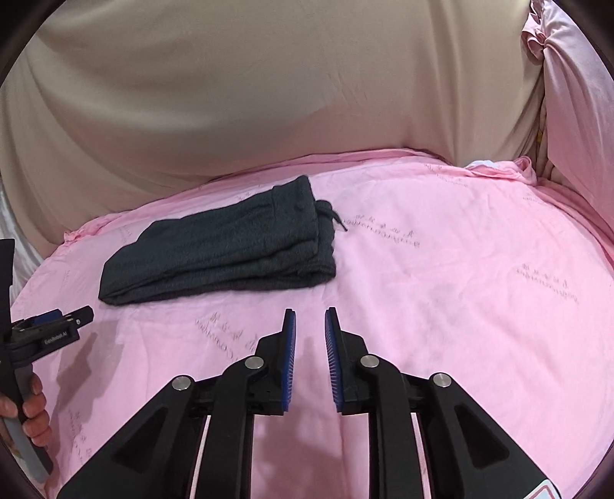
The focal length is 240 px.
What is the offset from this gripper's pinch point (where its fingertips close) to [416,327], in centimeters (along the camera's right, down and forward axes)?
(8.5, 1.9, 3.6)

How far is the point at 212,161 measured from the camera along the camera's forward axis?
395 mm

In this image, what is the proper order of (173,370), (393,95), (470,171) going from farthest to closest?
(470,171) → (393,95) → (173,370)

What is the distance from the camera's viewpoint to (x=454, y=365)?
13.1 cm

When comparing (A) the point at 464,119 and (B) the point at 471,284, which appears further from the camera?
(A) the point at 464,119

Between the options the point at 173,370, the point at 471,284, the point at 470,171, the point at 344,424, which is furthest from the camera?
the point at 470,171

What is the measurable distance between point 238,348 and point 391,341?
120mm

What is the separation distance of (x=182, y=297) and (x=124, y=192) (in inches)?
15.00

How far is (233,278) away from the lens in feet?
0.760

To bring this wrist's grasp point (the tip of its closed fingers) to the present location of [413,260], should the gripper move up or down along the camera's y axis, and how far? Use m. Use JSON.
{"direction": "up", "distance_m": 0.032}

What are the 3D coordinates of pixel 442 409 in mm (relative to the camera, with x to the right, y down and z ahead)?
(40, 45, 51)

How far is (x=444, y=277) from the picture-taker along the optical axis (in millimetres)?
202

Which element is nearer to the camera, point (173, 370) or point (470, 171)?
point (173, 370)

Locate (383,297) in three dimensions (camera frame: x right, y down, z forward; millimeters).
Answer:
(67, 36, 197)

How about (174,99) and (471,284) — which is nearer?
(471,284)

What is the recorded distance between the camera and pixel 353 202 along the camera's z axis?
34.2 centimetres

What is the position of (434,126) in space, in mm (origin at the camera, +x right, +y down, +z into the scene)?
(252, -255, 365)

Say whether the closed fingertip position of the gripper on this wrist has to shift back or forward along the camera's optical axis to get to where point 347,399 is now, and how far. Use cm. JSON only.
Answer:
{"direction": "back", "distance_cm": 6.4}

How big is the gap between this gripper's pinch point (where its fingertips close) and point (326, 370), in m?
0.051

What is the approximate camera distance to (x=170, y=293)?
243 millimetres

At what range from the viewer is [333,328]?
103 mm

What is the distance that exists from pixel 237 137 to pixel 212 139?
0.044m

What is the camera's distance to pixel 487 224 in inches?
10.17

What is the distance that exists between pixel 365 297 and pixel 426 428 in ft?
0.486

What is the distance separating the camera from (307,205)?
261 mm

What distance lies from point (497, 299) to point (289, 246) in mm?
212

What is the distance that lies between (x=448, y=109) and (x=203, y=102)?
1.417 ft
